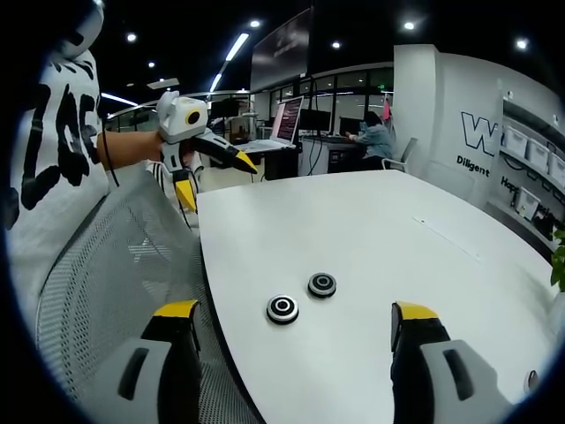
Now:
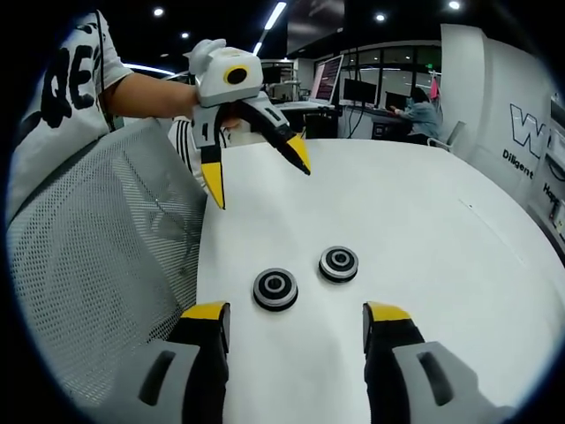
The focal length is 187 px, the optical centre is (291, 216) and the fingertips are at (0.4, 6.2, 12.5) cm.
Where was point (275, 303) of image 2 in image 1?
[285, 318]
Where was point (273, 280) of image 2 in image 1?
[281, 302]
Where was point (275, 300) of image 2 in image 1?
[284, 316]
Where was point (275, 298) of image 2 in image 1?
[284, 314]
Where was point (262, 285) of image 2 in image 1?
[274, 307]
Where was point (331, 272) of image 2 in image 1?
[318, 291]
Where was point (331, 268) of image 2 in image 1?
[317, 288]
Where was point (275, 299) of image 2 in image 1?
[284, 315]
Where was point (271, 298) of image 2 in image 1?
[281, 314]
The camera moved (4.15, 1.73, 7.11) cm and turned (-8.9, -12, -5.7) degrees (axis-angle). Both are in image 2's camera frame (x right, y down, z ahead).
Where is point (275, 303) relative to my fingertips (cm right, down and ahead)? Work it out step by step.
Same point in image 1: (285, 318)
Lens distortion: large, but it mostly cancels out here
Without the rotation = (285, 318) rotated by (8.9, 12, 5.7) degrees = (315, 285)
Disparity in x = 315 - 275 = 40 px
Pixels from centre = 315 - 291 = 24 px
Depth = (focal length * move right - pixels from centre * move ahead) / disparity = (187 * 4.15 - 24 * 7.11) / 40 = (776.05 - 170.64) / 40 = 605.41 / 40 = 15.1 cm
Right of the camera ~ -1.4 cm
Down from the camera ~ 7.6 cm
Offset = (right, down, depth) - fingertips = (-1.4, 7.6, 15.1) - (0.4, 6.2, 12.5) = (-1.8, 1.4, 2.6) cm
Between the fingers? no
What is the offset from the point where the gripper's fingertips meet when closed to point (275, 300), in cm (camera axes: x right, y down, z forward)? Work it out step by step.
Same point in image 1: (284, 316)
Lens distortion: small
Without the rotation = (284, 316) rotated by (8.9, 12, 5.7) degrees = (315, 283)
Disparity in x = 315 - 275 = 40 px
Pixels from centre = 315 - 291 = 24 px
Depth = (focal length * move right - pixels from centre * move ahead) / disparity = (187 * 4.15 - 24 * 7.11) / 40 = (776.05 - 170.64) / 40 = 605.41 / 40 = 15.1 cm
Right of the camera ~ -1.3 cm
Down from the camera ~ 7.3 cm
Offset = (right, down, depth) - fingertips = (-1.3, 7.3, 15.1) - (0.4, 6.2, 12.5) = (-1.7, 1.1, 2.6) cm
Between the fingers? no
